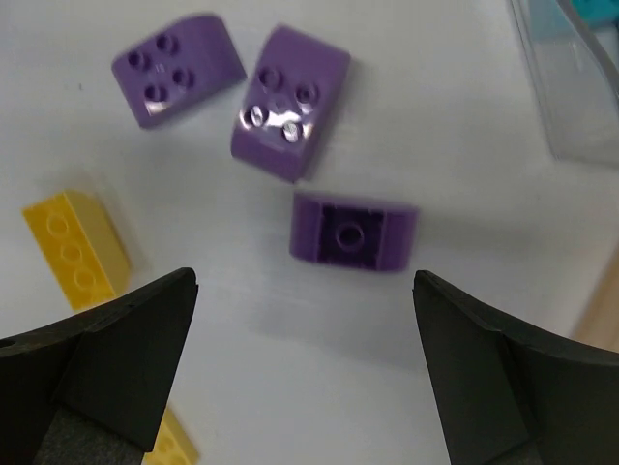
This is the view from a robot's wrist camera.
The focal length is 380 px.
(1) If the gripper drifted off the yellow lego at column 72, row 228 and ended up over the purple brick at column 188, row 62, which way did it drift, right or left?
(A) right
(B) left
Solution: A
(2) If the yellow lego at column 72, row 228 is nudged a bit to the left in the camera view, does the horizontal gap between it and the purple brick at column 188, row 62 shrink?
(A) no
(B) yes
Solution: A
